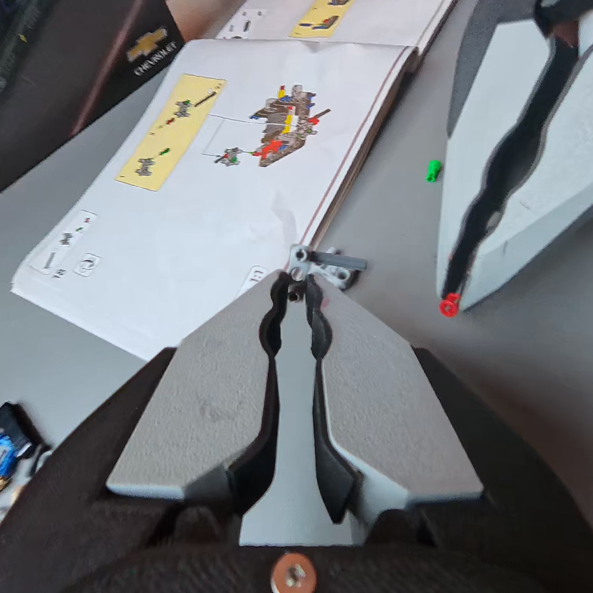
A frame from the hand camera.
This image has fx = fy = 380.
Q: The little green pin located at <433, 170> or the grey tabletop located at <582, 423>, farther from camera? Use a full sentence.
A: In this photo, of the little green pin located at <433, 170> and the grey tabletop located at <582, 423>, the more distant one is the little green pin.
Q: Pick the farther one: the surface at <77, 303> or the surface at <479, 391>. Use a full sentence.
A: Out of the surface at <77, 303> and the surface at <479, 391>, the one further from the camera is the surface at <77, 303>.
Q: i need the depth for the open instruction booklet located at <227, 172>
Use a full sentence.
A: The distance from the camera to the open instruction booklet located at <227, 172> is 26.3 cm.
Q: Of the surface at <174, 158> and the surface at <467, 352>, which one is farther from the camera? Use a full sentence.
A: Out of the surface at <467, 352> and the surface at <174, 158>, the one further from the camera is the surface at <174, 158>.
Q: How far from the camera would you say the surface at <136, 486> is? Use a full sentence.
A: The surface at <136, 486> appears at a camera distance of 6.3 cm.
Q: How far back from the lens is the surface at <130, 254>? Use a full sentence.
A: The surface at <130, 254> has a depth from the camera of 25.3 cm.
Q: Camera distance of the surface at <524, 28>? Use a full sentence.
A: The surface at <524, 28> sits 13.6 cm from the camera.
